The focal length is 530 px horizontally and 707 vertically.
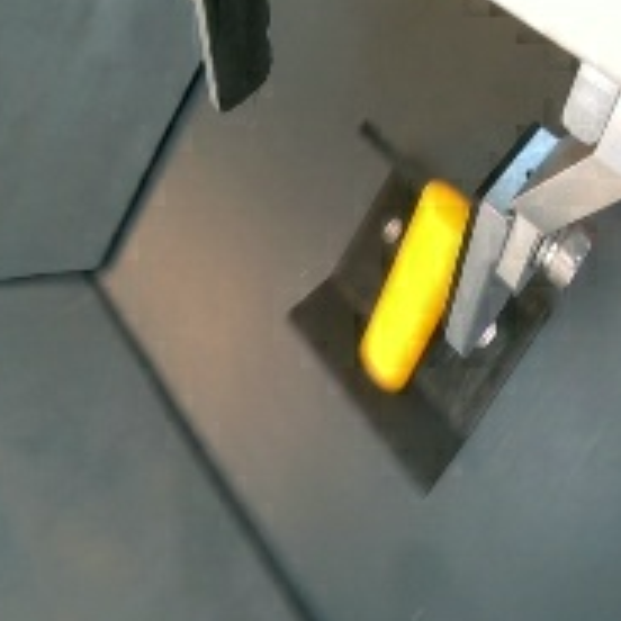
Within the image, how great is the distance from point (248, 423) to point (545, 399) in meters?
0.21

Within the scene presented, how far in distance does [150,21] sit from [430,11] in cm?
20.9

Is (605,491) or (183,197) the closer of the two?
(605,491)

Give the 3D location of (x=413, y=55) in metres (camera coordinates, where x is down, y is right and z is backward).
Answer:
(-0.129, 0.069, -0.348)

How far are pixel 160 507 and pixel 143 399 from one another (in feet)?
0.23

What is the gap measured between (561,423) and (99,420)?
327 mm

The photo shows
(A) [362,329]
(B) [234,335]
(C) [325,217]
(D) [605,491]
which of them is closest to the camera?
(D) [605,491]

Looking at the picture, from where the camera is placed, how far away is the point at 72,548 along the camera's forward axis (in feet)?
1.21

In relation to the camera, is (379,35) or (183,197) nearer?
(379,35)

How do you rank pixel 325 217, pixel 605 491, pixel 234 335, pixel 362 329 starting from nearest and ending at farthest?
pixel 605 491, pixel 362 329, pixel 325 217, pixel 234 335

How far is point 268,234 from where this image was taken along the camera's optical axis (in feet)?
1.29

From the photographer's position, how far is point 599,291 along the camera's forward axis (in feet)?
0.98

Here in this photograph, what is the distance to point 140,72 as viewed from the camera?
407mm

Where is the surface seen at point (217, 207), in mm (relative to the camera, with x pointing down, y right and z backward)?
(-61, -72, -412)

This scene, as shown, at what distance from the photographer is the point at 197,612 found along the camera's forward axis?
360 millimetres

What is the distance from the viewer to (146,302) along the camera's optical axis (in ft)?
1.45

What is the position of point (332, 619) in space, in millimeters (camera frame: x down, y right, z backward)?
(160, 15, -367)

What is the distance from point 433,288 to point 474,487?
0.368 feet

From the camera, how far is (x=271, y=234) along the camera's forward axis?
1.284ft

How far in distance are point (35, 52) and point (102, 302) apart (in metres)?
0.16

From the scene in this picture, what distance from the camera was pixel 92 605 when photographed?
35.5 cm

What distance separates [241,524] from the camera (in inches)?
15.60

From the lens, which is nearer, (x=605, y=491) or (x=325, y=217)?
(x=605, y=491)
